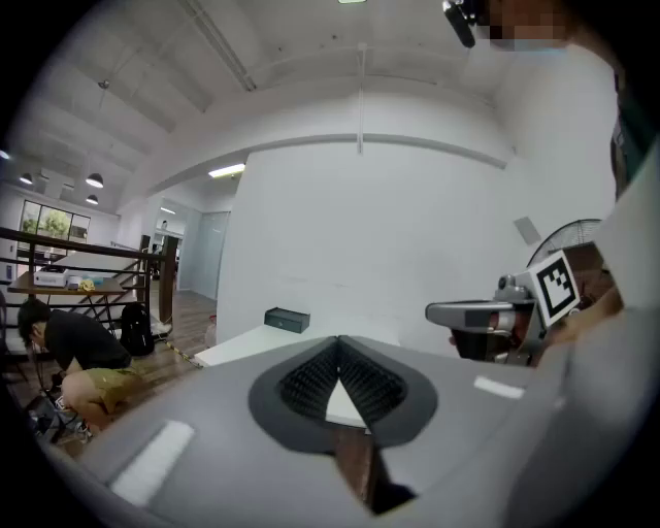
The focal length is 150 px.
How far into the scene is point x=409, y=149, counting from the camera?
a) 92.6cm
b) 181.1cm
a

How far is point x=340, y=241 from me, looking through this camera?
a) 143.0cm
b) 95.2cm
b

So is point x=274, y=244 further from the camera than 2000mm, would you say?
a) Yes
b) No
b

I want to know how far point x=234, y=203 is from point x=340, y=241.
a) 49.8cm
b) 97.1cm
b

